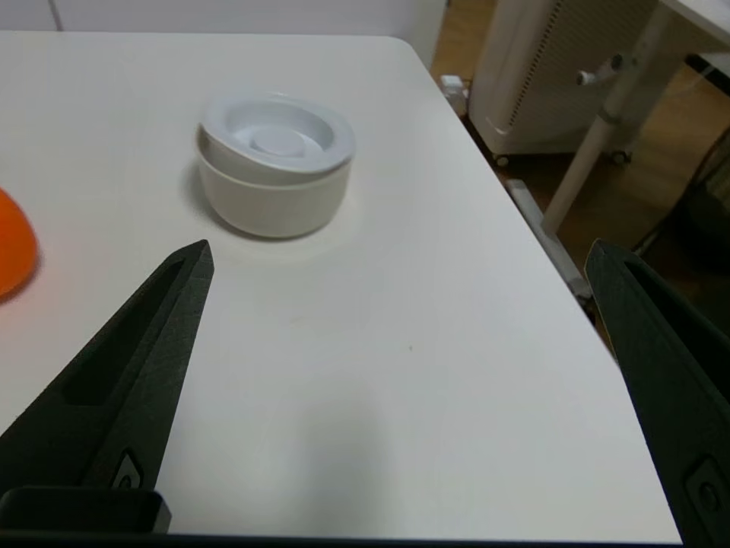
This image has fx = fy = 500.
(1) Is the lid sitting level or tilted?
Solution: The lid is tilted, leaving a gap along one side.
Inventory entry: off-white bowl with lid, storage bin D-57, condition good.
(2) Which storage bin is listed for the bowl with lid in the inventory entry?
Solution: The listed storage bin is D-57.
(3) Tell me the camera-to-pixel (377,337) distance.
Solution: about 31.4cm
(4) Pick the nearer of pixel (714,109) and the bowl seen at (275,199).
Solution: the bowl seen at (275,199)
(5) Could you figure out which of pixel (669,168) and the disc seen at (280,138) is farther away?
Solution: pixel (669,168)
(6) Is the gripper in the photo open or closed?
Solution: It is open.
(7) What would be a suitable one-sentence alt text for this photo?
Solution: A robot gripper faces a white table holding an off-white bowl with a white lid, with part of an orange object at the left edge.
